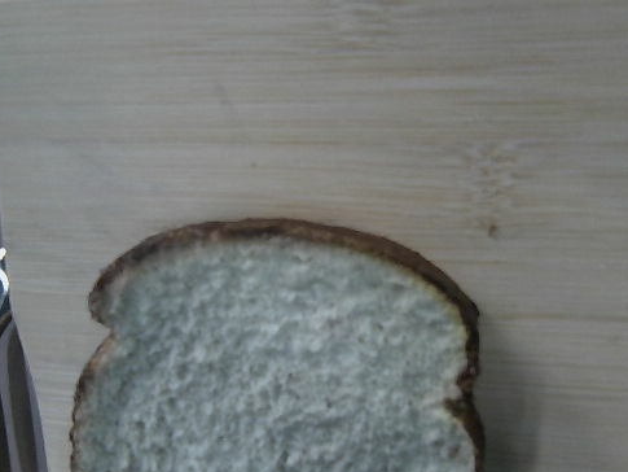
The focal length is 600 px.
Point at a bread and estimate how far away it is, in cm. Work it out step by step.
Position in the image: (280, 376)
Endpoints: (74, 420), (478, 420)
Size in pixels = 478 − 74 = 404 px
Actual size ≈ 9.6 cm
Distance = focal length × actual size / size in pixels = 600 × 9.6 / 404 = 14.3 cm
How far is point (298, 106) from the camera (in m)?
0.135
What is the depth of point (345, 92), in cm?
13.3
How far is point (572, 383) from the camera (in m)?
0.140
